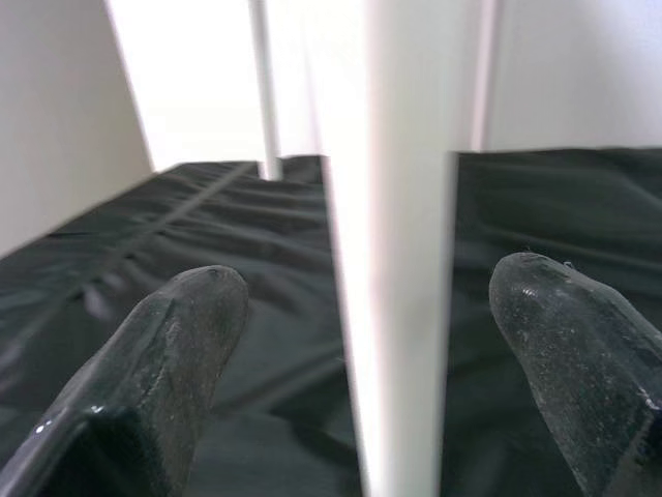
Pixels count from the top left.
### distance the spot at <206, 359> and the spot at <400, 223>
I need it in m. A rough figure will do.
0.05 metres.

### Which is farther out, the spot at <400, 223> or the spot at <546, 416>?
The spot at <400, 223>.

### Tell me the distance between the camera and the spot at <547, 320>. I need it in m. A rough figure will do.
0.08 metres.

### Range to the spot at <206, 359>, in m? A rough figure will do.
0.08 metres.

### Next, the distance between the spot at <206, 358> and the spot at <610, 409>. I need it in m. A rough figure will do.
0.07 metres.

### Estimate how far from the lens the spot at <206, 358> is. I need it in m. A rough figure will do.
0.08 metres.

